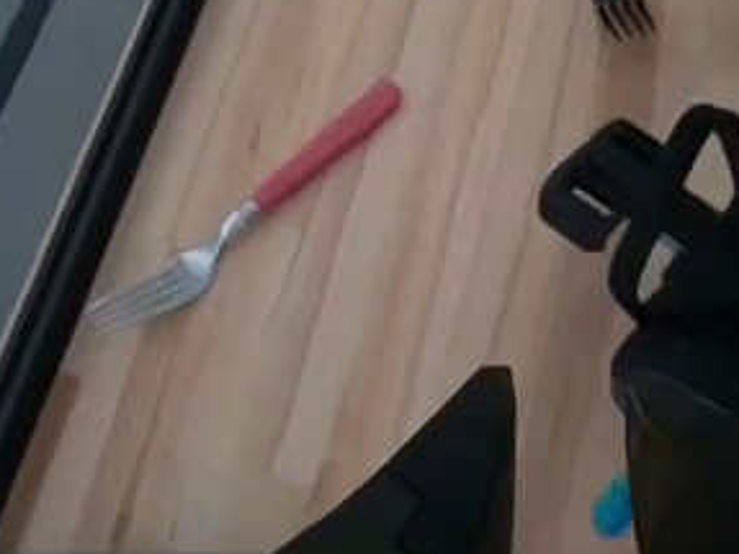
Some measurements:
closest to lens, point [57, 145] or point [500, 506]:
point [500, 506]
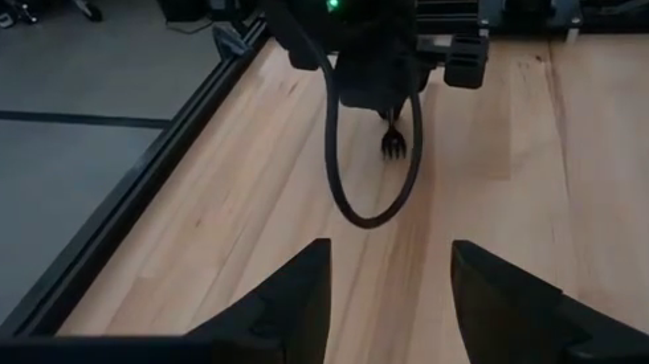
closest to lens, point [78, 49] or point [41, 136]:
point [41, 136]
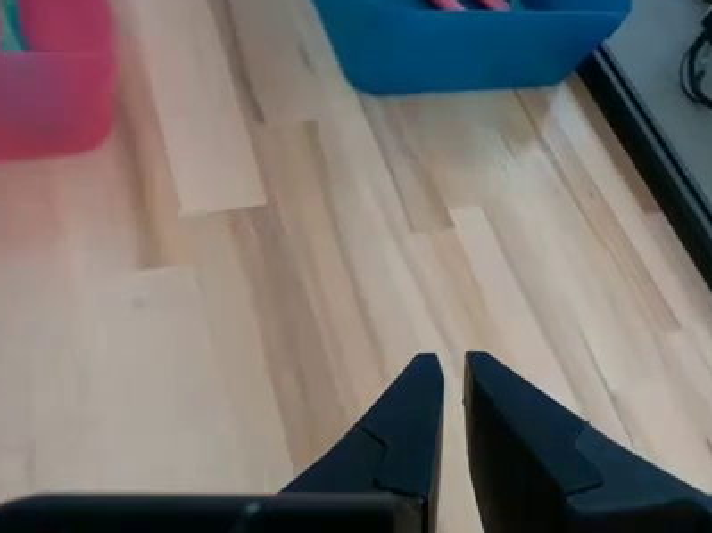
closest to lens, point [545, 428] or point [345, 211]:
point [545, 428]
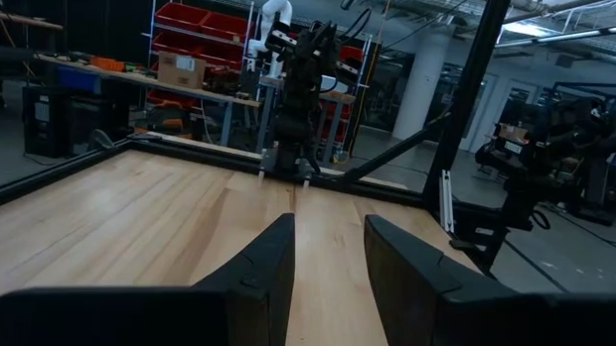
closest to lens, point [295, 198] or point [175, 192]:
point [175, 192]
